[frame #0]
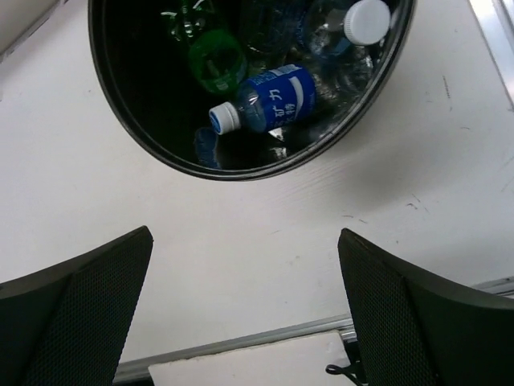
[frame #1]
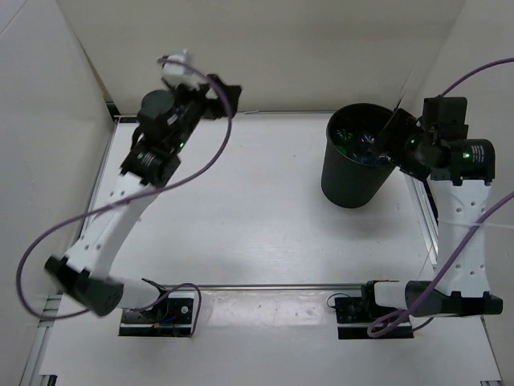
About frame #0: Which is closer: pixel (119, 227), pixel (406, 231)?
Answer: Pixel (406, 231).
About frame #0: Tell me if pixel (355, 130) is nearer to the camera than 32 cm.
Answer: No.
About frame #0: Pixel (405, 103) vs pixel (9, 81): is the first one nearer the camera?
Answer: Yes.
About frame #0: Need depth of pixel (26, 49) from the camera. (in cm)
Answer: 63.7 cm.
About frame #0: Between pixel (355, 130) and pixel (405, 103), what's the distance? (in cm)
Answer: 7.2 cm.
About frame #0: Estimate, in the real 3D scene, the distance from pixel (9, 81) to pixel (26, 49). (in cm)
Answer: 8.8 cm.
